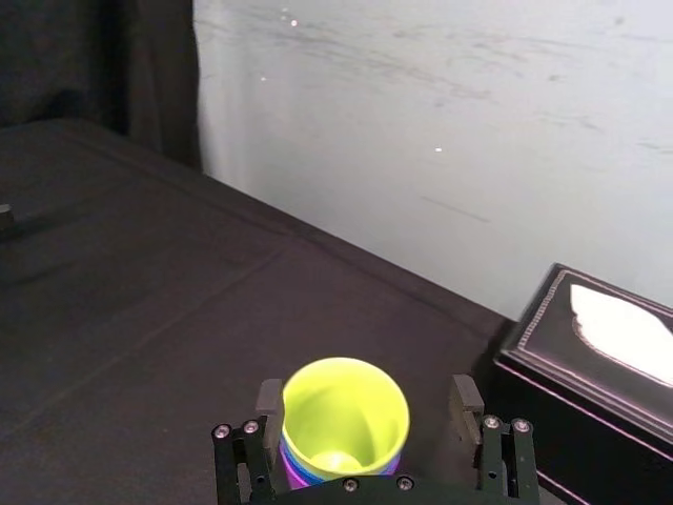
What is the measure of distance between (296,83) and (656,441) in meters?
0.745

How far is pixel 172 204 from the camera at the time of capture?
544 mm

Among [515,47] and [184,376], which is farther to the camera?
[515,47]

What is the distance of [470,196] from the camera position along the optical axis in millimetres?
657

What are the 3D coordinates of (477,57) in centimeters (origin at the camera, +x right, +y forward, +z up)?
(18.7, 56.2, 27.6)

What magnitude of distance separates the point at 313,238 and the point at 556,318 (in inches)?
11.55

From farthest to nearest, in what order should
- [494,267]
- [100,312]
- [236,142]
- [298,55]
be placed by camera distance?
[236,142], [298,55], [494,267], [100,312]

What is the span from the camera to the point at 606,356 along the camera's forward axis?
0.257 metres

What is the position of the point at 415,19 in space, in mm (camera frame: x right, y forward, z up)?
(108, 590, 344)

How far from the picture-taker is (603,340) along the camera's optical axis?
0.262m

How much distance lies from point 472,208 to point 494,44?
0.237m

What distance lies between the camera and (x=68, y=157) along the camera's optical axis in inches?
24.81

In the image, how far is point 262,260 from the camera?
0.463 meters

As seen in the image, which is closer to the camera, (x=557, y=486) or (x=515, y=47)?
(x=557, y=486)

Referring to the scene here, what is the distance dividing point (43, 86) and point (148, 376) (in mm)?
649

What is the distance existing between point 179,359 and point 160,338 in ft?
0.107

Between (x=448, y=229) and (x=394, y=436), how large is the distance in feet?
1.736

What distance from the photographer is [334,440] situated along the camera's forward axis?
26.9 cm

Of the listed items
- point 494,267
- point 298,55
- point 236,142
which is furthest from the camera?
point 236,142

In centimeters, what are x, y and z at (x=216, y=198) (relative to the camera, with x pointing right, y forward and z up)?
(-17.0, 56.5, 8.3)

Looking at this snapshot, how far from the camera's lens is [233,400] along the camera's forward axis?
0.321 meters

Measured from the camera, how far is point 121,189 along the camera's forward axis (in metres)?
0.564

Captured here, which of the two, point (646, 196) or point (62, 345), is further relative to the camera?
point (646, 196)
